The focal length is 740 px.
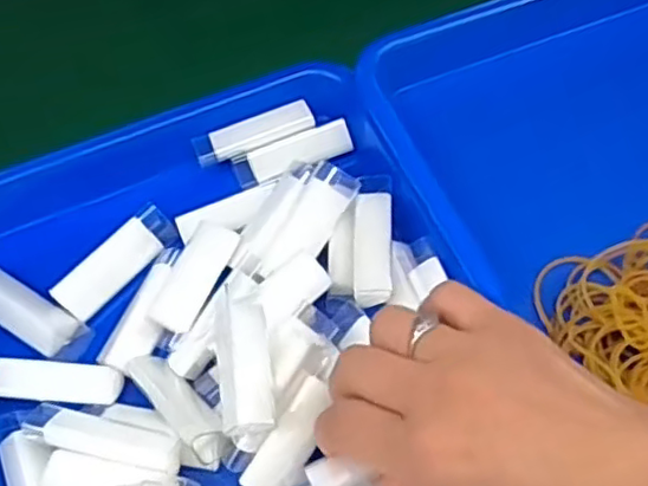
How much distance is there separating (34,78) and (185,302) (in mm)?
450

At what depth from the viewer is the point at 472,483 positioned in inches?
9.18

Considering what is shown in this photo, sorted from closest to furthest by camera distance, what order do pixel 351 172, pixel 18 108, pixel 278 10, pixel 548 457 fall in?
pixel 548 457 < pixel 351 172 < pixel 18 108 < pixel 278 10

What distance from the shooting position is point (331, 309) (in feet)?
1.14

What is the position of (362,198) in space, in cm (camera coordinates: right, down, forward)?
(1.9, -2.2, 36.4)

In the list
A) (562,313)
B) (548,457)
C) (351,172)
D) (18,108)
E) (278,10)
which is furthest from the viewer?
(278,10)

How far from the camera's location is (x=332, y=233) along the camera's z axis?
363 millimetres

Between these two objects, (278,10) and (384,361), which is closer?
(384,361)

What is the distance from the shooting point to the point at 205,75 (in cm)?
78.9

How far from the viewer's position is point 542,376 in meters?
0.25

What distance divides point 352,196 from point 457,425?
0.15 metres

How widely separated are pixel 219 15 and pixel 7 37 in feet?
0.67

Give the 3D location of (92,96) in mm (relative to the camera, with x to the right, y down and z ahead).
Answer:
(-226, -143, 742)

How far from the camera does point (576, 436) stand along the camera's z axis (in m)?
0.23

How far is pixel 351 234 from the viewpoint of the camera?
0.36 metres

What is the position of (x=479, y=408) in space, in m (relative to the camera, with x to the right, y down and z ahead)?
(0.051, 0.055, 0.237)

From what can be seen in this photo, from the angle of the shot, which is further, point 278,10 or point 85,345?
point 278,10

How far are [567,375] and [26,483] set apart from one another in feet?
0.75

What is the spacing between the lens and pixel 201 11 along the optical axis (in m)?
0.77

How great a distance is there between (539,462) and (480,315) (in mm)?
60

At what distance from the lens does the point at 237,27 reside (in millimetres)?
784

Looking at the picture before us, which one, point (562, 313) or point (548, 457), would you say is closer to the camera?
point (548, 457)

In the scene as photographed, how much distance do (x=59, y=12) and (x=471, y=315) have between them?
0.59 metres
